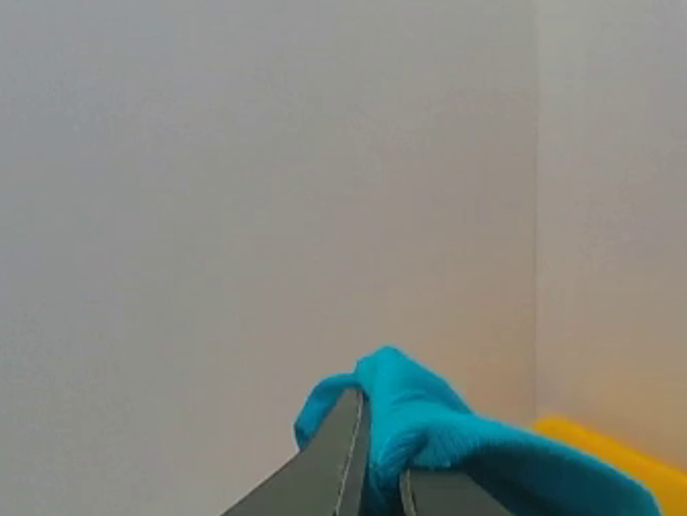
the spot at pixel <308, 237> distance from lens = 71.0 centimeters.
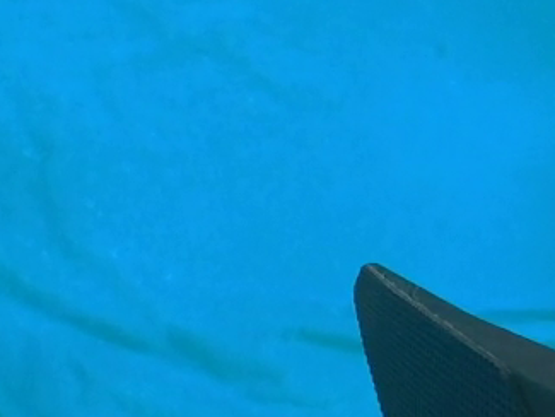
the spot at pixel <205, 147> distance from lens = 31.1 centimeters.
